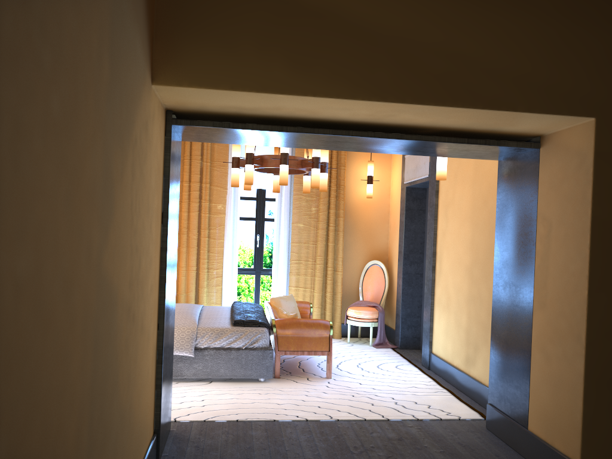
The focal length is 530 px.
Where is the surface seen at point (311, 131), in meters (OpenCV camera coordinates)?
(0.03, -0.70, 3.39)

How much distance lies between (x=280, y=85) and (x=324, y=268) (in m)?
4.95

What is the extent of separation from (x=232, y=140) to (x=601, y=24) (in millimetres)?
2387

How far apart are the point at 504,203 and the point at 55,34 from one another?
11.4ft

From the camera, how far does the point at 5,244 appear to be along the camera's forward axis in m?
1.07

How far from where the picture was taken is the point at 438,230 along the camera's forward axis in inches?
234

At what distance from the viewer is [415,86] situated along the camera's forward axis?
2.90 m

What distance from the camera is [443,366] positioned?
221 inches

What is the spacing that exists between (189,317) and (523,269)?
322cm

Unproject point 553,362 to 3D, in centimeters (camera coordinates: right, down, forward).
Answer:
(157, 77, 335)

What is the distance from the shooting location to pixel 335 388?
5.06 metres

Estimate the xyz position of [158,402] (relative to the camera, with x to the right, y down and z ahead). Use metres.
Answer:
(-0.91, 1.00, 3.29)

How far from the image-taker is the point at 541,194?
3557mm

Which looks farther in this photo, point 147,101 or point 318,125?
point 318,125

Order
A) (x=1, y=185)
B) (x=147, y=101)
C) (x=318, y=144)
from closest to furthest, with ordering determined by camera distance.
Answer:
(x=1, y=185)
(x=147, y=101)
(x=318, y=144)

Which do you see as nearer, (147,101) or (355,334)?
(147,101)

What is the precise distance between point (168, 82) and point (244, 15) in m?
0.53

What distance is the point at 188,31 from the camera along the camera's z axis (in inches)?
108

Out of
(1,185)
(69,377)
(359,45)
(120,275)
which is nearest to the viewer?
(1,185)

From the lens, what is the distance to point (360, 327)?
7.61 m

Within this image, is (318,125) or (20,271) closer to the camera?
(20,271)

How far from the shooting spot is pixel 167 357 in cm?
348

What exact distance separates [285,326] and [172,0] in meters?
3.33
